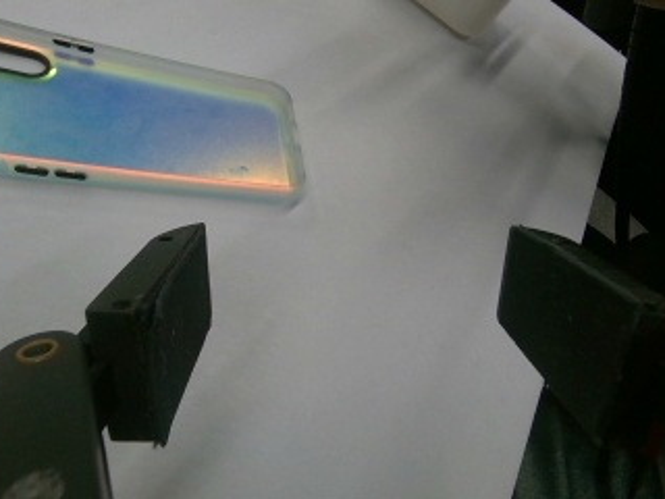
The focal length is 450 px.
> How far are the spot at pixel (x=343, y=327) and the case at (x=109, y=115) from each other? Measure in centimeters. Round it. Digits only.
14
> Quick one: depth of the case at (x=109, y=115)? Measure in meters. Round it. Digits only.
0.19
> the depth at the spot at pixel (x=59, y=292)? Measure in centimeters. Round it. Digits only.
15
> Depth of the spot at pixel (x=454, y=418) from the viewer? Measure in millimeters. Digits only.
187
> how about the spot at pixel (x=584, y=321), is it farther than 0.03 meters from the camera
Yes
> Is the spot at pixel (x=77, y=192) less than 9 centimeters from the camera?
No
